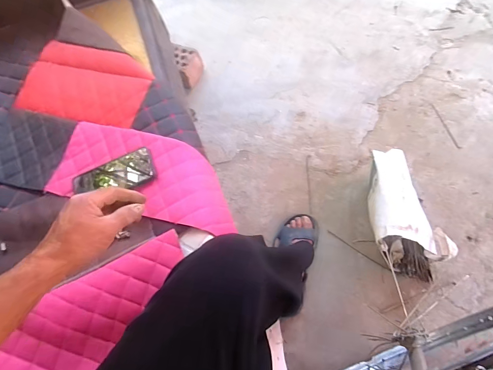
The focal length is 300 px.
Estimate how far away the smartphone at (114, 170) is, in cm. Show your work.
Edges: (74, 193), (152, 160)
Actual span across the view ≈ 16.5 cm
Apparent span = √((152 - 74)² + (193 - 160)²) = 85 px
Depth = focal length · actual span / apparent span = 300 · 16.5 / 85 = 58.2 cm
